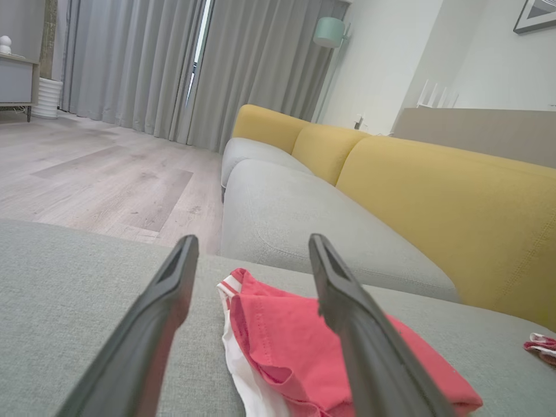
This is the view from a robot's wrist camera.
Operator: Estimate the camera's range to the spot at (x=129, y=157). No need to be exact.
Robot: 7 feet.
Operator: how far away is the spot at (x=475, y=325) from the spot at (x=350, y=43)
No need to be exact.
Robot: 10 feet.
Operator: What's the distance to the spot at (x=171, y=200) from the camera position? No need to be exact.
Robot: 5 feet.
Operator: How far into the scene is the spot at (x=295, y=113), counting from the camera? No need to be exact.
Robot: 12 feet.
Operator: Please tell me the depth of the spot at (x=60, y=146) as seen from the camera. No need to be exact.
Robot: 6 feet.
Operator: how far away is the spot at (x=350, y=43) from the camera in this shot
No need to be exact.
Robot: 10 feet.
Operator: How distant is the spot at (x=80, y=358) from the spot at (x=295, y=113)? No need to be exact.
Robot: 12 feet.
